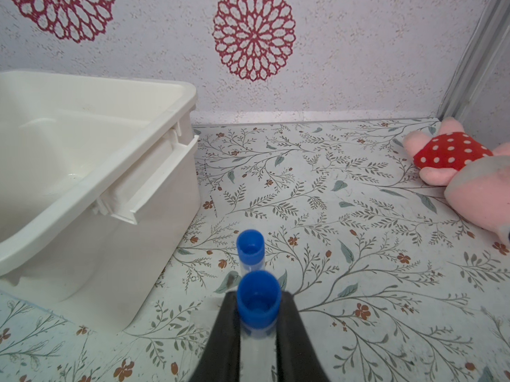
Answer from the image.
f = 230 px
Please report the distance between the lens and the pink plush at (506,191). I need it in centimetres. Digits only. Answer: 26.9
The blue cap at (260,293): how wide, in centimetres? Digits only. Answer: 1.5
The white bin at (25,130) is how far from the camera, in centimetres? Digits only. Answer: 35.6
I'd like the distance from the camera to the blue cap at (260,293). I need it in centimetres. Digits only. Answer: 8.1
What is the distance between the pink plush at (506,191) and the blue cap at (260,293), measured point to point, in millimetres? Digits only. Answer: 344
